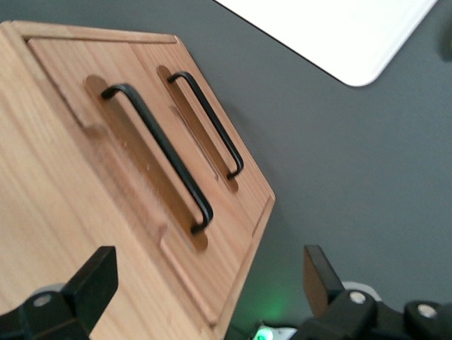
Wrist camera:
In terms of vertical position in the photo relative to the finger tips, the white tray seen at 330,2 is further up.
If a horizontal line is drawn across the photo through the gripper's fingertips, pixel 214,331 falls below it.
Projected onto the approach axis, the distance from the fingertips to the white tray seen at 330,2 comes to 343 millimetres.
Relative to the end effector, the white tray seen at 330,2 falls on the right.
